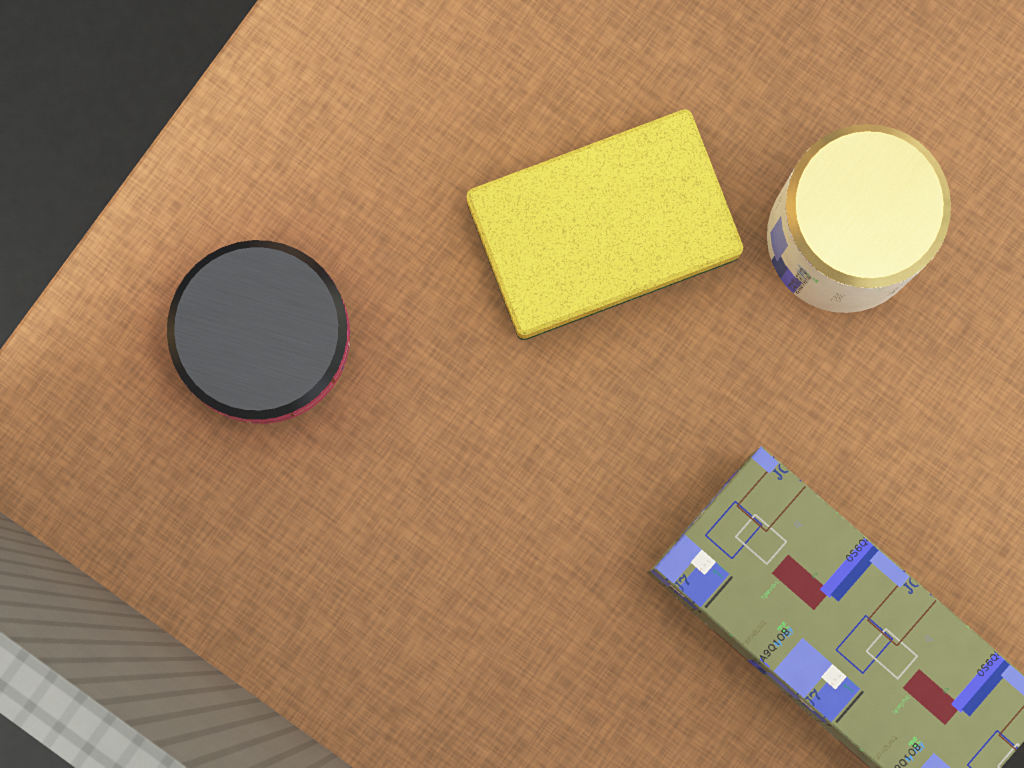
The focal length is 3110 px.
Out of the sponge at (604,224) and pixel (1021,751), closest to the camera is the sponge at (604,224).
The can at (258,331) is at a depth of 1.46m.
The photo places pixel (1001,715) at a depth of 1.41m.
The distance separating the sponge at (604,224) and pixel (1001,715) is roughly 0.29m.
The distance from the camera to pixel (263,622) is 1.48m.
